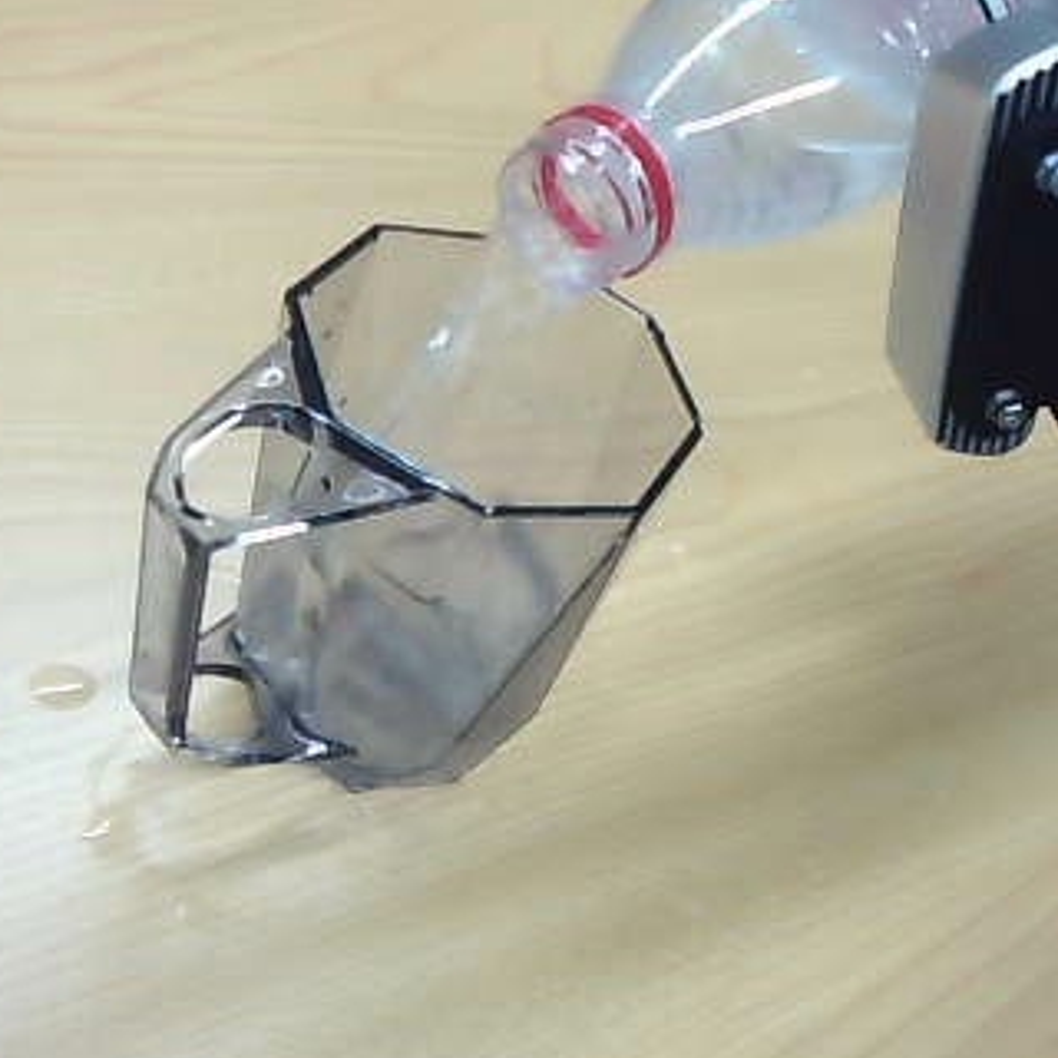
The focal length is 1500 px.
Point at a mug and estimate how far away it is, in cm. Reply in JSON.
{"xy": [428, 547], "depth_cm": 26.8}
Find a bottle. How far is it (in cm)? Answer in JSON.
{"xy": [808, 34], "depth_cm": 29.2}
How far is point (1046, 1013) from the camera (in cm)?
36.8
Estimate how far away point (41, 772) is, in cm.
31.1
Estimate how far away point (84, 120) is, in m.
0.455
